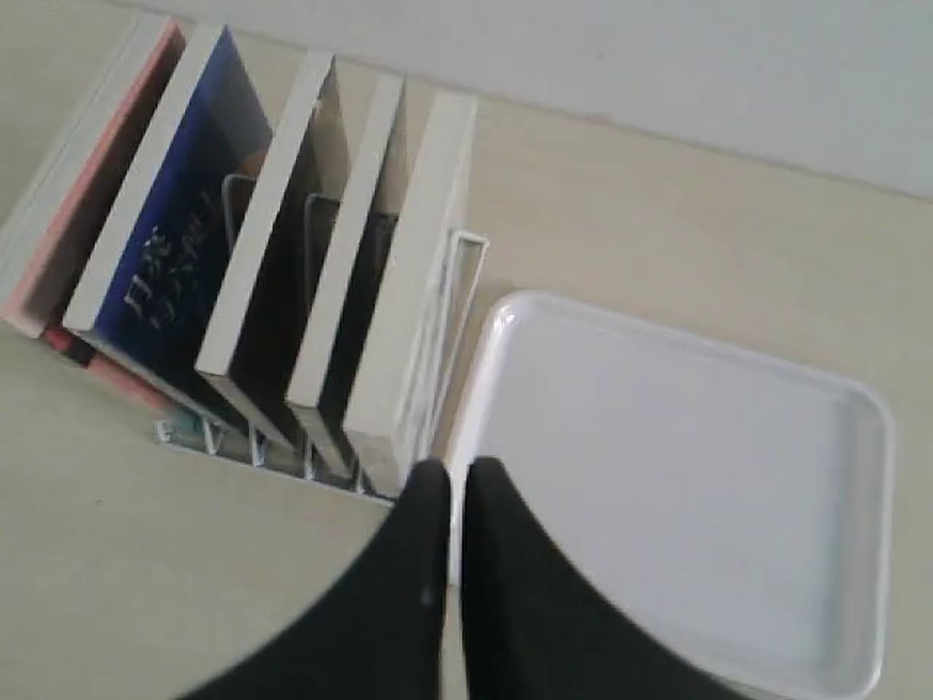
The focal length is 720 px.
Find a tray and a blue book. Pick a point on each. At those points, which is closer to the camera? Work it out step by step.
Tray: pixel (710, 480), depth ~ 44.2 cm
Blue book: pixel (143, 298), depth ~ 29.1 cm
Comparison: 29.1 < 44.2
Closer to the camera: blue book
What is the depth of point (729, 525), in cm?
43.2
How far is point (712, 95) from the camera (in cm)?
49.5
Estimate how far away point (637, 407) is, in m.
0.458
